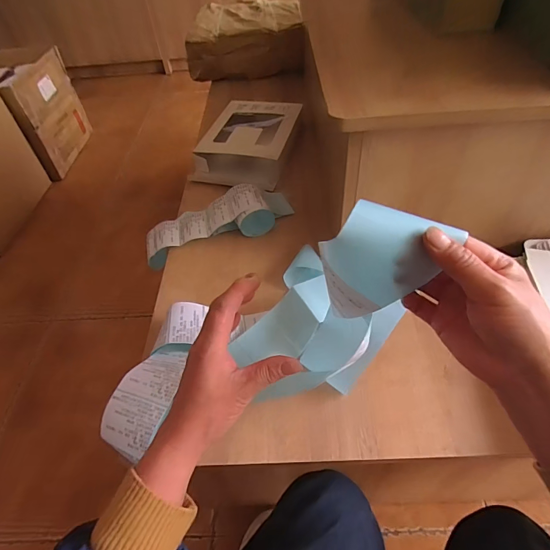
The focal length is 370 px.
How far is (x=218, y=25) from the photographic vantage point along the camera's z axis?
1205mm

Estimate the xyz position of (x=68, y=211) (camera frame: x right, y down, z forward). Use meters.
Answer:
(-0.886, -0.272, 1.593)

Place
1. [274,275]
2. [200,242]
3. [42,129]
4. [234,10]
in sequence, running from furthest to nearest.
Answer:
[42,129] → [234,10] → [200,242] → [274,275]

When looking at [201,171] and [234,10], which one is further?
[234,10]

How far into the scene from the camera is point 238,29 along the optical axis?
1181mm

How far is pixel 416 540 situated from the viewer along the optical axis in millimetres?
772

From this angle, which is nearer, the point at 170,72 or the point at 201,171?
the point at 201,171

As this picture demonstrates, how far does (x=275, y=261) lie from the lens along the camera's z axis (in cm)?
70.4

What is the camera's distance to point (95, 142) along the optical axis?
1.916 m

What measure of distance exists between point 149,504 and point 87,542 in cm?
5.5

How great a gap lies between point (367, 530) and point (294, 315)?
11.09 inches

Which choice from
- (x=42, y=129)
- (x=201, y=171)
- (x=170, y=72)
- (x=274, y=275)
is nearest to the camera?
(x=274, y=275)

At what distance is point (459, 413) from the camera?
1.634 feet

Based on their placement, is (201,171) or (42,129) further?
(42,129)

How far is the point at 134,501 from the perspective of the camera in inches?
10.66

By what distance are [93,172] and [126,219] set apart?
0.399 meters

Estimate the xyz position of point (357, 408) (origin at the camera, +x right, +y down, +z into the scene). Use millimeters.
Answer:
(115, 185, 515)

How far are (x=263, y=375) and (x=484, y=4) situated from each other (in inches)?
25.73

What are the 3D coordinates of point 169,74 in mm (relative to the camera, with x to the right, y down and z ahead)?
(-671, -1279, 2366)

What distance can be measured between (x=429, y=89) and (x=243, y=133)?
0.526 m

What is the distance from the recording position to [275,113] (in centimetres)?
96.7

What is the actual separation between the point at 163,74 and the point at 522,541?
2.676 metres

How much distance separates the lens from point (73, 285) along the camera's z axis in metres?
1.247
